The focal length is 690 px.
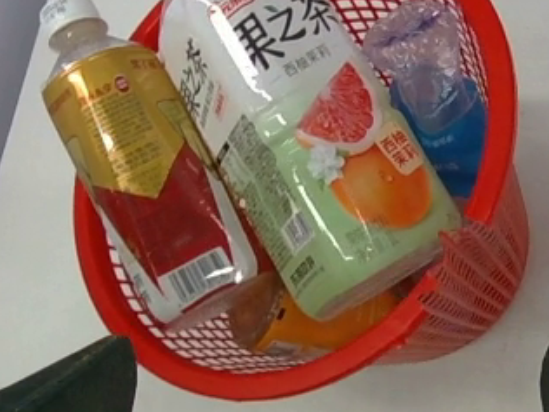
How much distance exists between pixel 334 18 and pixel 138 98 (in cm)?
10.6

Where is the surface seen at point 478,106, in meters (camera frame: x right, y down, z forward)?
(0.099, -0.048, 0.328)

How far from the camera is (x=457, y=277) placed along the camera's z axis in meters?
0.327

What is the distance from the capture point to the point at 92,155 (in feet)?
1.160

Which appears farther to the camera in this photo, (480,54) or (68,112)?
(68,112)

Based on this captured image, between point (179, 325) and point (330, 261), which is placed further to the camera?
point (179, 325)

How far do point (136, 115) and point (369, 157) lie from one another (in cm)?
12.0

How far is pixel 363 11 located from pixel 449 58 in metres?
0.117

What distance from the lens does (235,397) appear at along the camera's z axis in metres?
0.324

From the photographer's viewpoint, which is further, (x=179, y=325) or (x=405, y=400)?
(x=405, y=400)

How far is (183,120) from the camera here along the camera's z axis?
36.2cm

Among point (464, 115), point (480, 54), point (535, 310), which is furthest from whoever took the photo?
point (535, 310)

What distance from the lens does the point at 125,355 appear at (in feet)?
0.481

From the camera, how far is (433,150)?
33.7cm

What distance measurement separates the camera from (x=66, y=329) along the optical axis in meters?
0.696

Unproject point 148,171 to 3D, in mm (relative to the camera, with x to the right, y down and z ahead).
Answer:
(-61, -16, 346)

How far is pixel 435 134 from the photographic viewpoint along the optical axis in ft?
1.092

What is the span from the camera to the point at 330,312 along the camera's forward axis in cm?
33.1

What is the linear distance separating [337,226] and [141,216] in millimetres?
100

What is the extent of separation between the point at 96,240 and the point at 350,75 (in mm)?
175

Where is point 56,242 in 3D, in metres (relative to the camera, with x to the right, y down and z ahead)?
(-0.225, 0.039, 0.739)

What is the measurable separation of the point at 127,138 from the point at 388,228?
0.137m

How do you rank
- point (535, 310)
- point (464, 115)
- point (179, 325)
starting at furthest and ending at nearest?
point (535, 310) → point (179, 325) → point (464, 115)
